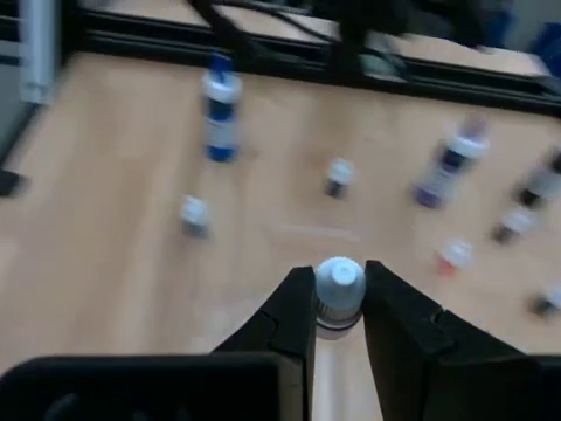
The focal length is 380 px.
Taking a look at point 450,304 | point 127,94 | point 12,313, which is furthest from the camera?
point 127,94

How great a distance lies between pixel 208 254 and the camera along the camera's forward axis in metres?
0.356

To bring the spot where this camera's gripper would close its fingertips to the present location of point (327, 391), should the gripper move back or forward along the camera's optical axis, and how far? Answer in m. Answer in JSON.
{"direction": "forward", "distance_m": 0.187}

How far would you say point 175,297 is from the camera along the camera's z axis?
0.328m

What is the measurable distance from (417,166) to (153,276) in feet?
1.077

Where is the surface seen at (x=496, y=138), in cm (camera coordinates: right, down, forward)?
(30.5, -10.2, 51.5)

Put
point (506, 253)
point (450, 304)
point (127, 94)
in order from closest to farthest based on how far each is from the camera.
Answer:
1. point (450, 304)
2. point (506, 253)
3. point (127, 94)

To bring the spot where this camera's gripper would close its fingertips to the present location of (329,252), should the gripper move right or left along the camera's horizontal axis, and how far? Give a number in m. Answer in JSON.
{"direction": "right", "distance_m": 0.032}

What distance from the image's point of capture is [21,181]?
38.1 cm

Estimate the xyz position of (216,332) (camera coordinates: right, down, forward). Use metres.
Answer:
(-0.052, 0.101, 0.314)

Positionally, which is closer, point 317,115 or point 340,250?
point 340,250

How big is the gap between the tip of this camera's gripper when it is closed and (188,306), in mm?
244

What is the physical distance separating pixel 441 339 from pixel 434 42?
679 mm

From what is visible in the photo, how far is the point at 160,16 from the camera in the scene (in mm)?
554

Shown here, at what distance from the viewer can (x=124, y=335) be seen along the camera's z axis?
0.305 metres

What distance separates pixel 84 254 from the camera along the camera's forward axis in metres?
0.343

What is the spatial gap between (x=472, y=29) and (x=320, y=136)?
0.210m

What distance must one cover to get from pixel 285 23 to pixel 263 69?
0.415 feet

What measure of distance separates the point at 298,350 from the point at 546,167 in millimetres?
467

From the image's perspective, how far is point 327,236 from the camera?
0.384 m

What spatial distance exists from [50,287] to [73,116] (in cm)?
21.4

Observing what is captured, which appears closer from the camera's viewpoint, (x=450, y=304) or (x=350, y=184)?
(x=450, y=304)

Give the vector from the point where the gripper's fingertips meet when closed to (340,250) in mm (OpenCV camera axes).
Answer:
(44, 21, 267)

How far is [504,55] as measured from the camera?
630 mm

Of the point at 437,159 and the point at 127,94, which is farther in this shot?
the point at 127,94

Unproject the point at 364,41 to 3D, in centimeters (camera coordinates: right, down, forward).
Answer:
(11.2, -22.6, 49.9)

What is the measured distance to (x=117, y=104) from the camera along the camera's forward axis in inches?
18.20
